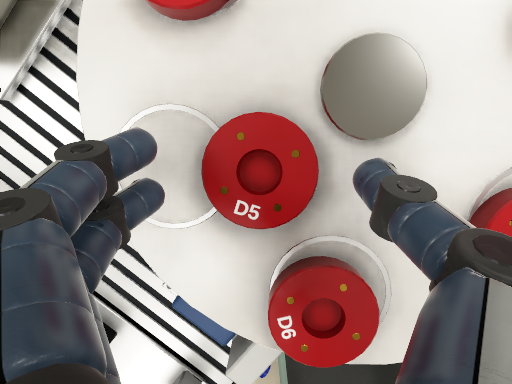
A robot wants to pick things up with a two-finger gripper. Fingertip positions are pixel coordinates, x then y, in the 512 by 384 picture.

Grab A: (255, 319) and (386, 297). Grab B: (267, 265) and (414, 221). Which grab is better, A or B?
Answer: A

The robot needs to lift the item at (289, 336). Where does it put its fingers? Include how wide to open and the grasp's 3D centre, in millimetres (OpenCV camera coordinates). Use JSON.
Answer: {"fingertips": [[250, 324], [392, 287]], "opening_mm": 78, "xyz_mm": [34, 61, 160]}

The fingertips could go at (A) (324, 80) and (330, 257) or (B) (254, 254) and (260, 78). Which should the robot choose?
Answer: B

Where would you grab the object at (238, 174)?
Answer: [[192, 132], [327, 207]]

